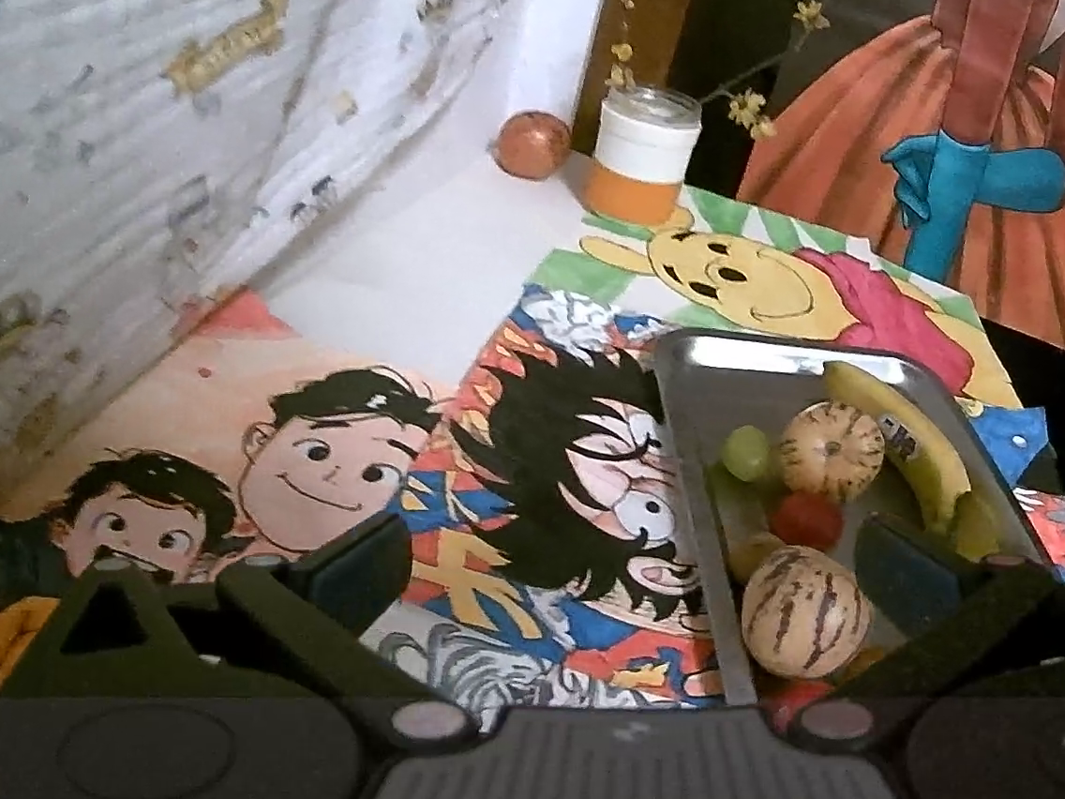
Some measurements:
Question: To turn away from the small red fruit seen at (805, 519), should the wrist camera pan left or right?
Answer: left

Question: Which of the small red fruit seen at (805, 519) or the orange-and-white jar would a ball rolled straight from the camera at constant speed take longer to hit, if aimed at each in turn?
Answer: the orange-and-white jar

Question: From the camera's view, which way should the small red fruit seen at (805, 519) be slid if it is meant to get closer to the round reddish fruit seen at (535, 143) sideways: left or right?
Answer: left

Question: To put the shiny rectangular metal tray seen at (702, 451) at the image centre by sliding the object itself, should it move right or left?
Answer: left

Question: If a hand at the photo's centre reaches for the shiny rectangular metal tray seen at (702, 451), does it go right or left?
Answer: right

